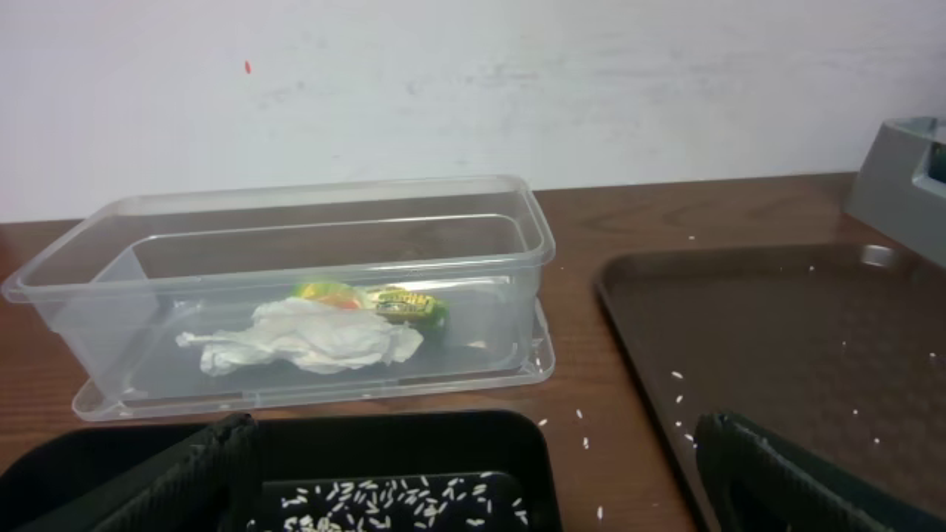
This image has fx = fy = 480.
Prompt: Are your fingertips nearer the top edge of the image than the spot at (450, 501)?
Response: Yes.

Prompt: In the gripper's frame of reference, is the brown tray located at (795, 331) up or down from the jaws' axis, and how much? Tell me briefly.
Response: You'd move 131 millimeters down.

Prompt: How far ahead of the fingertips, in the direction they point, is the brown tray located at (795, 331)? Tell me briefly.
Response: 234 millimeters from the fingertips.

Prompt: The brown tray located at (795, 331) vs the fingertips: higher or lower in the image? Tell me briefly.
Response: In the image, the brown tray located at (795, 331) appears higher than the fingertips.

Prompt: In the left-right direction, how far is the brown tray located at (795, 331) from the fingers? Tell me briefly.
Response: Maybe 244 millimeters right.

